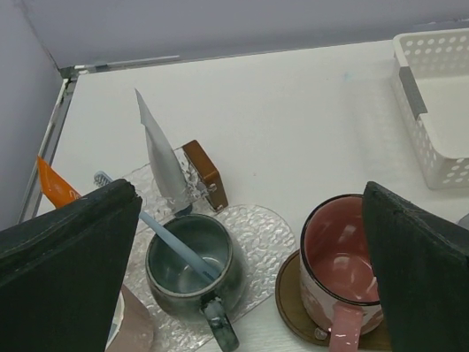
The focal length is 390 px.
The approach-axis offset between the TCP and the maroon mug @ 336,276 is 54 mm.
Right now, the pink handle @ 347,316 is 166 mm from the gripper tips.
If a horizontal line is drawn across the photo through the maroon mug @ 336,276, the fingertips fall above it.
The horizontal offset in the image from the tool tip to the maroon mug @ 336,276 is 79 mm to the right.
